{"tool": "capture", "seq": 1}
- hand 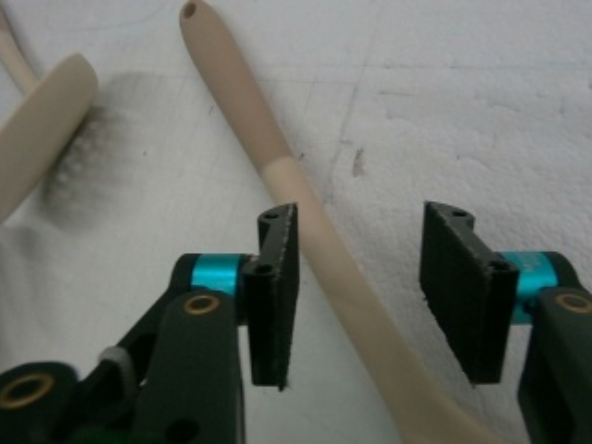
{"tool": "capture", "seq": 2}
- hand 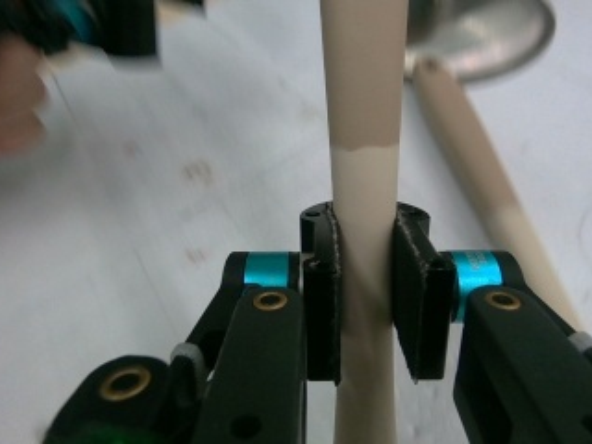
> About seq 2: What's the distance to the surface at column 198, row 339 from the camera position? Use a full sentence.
The estimated depth of the surface at column 198, row 339 from the camera is 7.0 cm.
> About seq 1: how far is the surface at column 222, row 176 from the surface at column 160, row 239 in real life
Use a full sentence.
Measured in 3D, the distance from the surface at column 160, row 239 to the surface at column 222, row 176 is 4.3 cm.
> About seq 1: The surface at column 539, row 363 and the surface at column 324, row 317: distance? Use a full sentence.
Measured point to point, the surface at column 539, row 363 and the surface at column 324, row 317 are 8.2 cm apart.
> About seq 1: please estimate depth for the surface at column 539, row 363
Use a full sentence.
Relative to the camera, the surface at column 539, row 363 sits at a depth of 6.5 cm.
